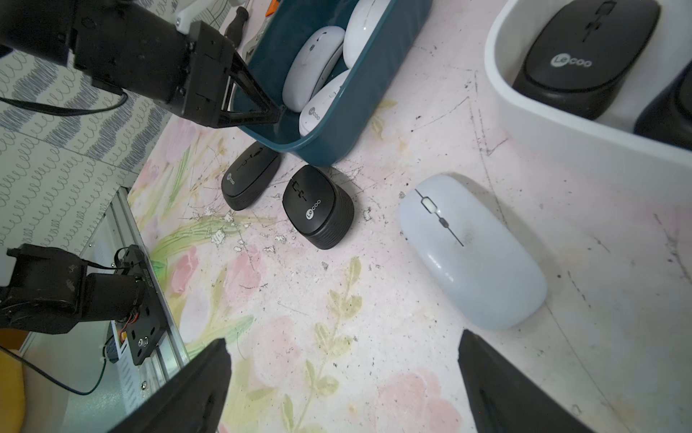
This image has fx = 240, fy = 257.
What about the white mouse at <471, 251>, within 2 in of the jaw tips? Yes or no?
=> No.
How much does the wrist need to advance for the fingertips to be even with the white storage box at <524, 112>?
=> 8.2 cm or so.
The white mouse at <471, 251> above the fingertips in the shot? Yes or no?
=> Yes.
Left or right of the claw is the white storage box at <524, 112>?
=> Right for the white storage box at <524, 112>.
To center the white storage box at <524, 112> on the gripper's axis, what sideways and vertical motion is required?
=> It's 10.0 cm right and 7.4 cm up in the gripper's frame.
